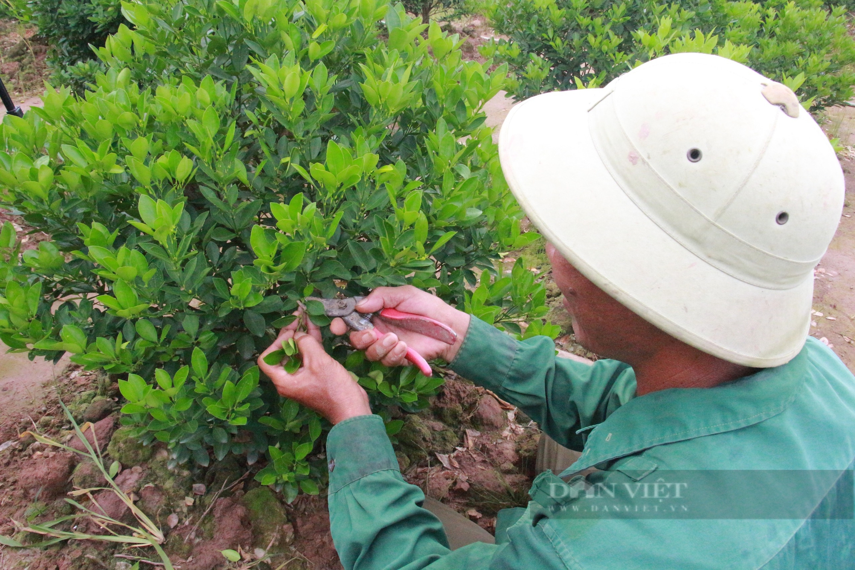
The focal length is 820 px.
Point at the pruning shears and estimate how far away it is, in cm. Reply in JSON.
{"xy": [391, 318], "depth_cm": 100.8}
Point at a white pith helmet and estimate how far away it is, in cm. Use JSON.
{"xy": [685, 199], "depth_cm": 73.8}
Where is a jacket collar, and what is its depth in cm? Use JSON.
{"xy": [692, 413], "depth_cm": 80.3}
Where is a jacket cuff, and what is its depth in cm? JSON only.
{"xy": [358, 450], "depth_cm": 89.4}
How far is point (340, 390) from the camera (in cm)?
93.0
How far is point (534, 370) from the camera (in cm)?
105.3
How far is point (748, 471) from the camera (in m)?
0.754
